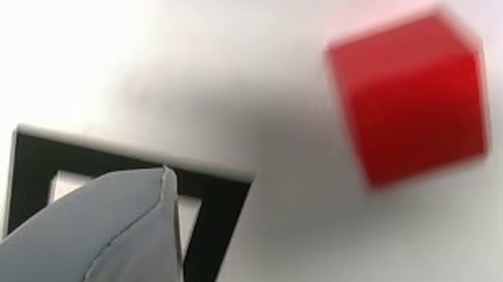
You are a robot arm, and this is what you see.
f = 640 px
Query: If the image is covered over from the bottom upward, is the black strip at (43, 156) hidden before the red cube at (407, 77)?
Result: yes
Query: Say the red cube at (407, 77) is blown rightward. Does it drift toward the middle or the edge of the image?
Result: the edge
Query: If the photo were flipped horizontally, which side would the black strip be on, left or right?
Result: right
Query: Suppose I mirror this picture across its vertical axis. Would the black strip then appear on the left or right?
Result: right
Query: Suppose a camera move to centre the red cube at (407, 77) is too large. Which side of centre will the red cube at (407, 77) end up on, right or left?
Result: left
